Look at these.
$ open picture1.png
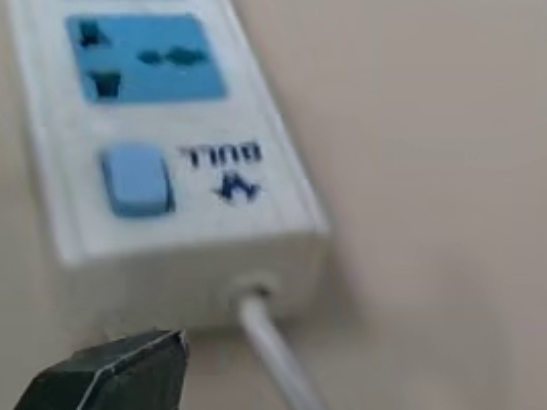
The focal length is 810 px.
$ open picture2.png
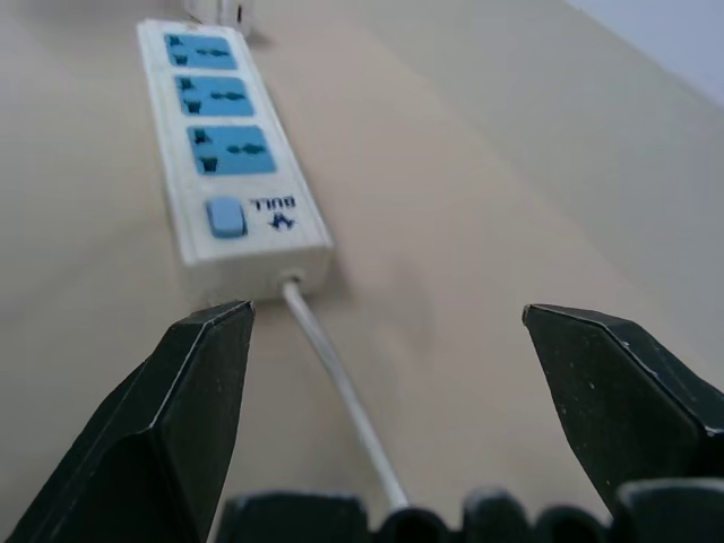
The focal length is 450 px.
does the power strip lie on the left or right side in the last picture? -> left
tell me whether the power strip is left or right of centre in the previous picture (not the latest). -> left
